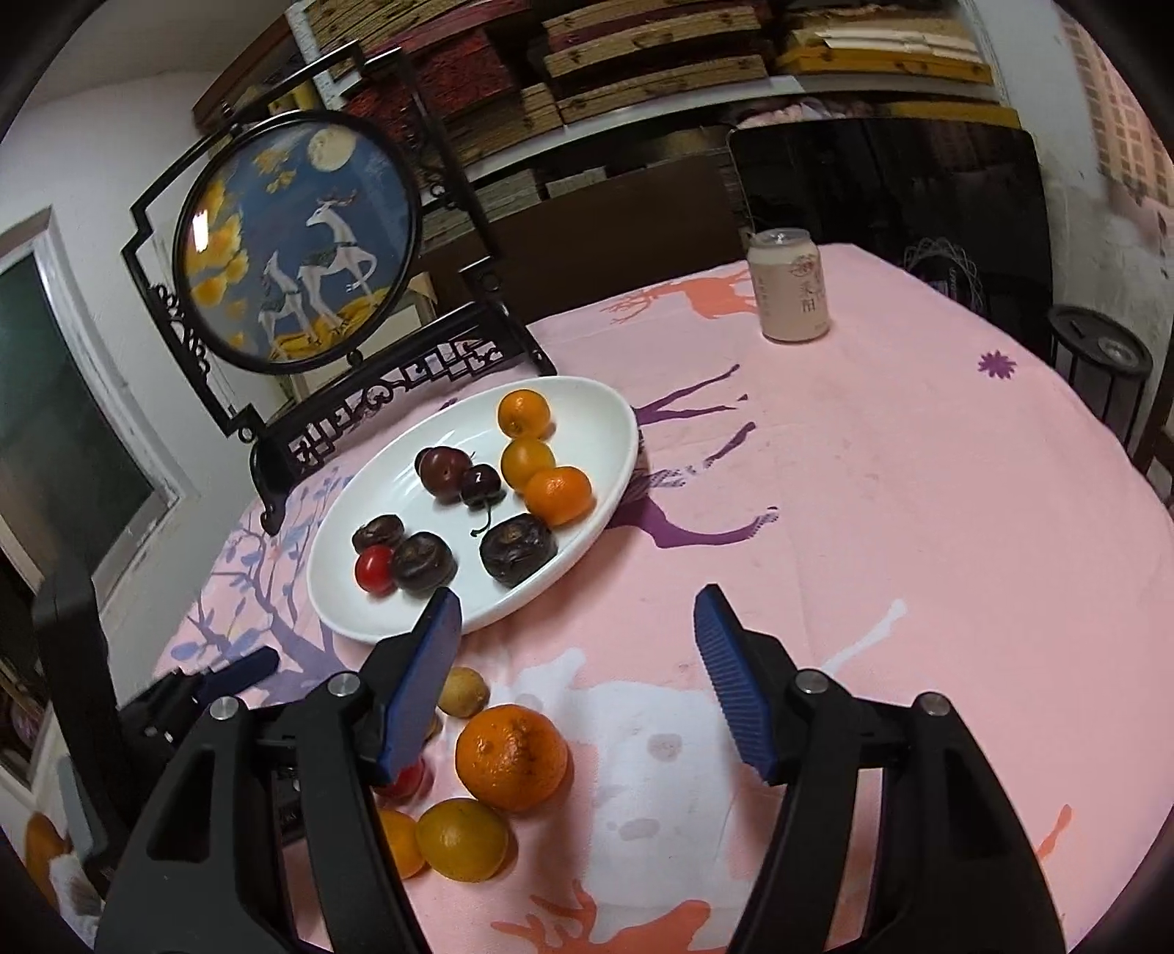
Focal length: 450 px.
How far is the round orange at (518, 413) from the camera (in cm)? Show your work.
True span ≈ 4.0 cm
Edge pixels: (497, 413), (550, 413)
Apparent span = 550 − 497 = 53 px
Distance = focal length × true span / apparent span = 450 × 4.0 / 53 = 34.0 cm
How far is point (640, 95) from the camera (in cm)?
77.8
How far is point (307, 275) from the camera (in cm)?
39.1
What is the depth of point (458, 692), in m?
0.187
